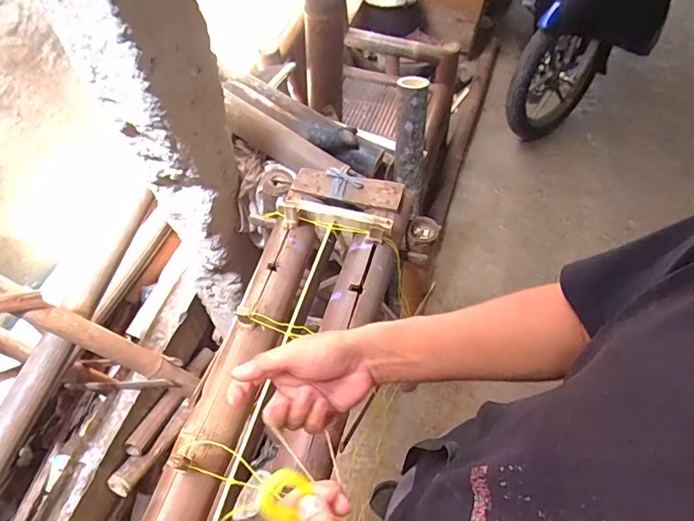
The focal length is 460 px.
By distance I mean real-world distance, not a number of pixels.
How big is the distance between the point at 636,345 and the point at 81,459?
1.256 meters

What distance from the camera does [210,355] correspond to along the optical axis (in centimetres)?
151.5

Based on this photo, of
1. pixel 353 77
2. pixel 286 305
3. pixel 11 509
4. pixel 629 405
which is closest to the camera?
pixel 629 405

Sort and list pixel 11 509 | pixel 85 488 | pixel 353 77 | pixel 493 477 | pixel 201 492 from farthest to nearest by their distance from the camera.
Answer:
pixel 353 77, pixel 11 509, pixel 85 488, pixel 201 492, pixel 493 477

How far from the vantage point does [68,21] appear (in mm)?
619

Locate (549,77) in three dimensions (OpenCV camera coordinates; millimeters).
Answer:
(923, -835, 2081)

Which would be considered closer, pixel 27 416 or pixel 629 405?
pixel 629 405

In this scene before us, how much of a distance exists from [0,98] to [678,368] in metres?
1.507

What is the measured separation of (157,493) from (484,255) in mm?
1589

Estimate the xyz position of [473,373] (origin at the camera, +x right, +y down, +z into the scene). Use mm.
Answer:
(124, 110, 449)

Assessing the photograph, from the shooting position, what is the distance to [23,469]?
1635 millimetres

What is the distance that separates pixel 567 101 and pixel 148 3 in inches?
84.67

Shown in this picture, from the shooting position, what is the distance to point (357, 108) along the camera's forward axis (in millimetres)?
1853

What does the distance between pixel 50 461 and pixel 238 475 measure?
4.745 feet

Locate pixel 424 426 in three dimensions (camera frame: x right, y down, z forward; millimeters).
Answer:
(248, 527, 1460)

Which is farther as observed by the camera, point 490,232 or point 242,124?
point 490,232

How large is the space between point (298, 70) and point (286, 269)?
822mm

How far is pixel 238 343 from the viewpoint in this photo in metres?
0.628

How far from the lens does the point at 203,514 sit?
0.545 m

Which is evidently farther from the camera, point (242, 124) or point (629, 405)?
point (242, 124)

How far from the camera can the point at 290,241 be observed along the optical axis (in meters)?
0.718

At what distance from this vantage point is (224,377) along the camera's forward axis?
1.983 feet

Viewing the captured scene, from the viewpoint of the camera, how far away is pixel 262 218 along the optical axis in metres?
0.863
